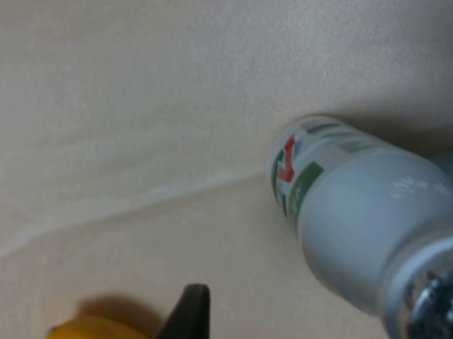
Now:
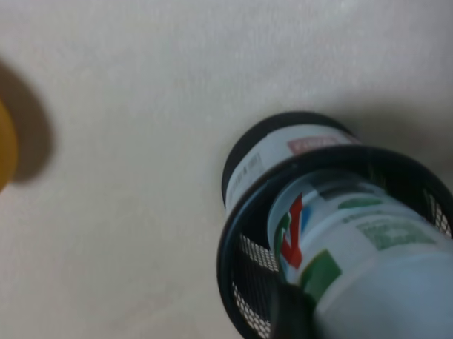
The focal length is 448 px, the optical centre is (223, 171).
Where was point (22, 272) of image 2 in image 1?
out of view
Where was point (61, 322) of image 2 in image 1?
out of view
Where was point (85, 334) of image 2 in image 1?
out of view
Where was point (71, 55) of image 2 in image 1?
out of view
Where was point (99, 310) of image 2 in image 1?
out of view
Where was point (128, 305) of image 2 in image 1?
out of view
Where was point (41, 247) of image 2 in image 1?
out of view
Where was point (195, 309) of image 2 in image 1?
out of view
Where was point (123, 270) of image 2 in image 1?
out of view
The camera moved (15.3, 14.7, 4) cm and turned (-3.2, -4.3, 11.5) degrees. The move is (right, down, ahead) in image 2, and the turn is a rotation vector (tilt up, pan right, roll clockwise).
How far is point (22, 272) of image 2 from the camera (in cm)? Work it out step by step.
Same point in image 1: out of view, so can't triangulate
Depth by eye: about 26.4 cm
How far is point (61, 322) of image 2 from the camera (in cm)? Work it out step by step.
Same point in image 1: out of view, so can't triangulate
Depth by eye: about 27.5 cm
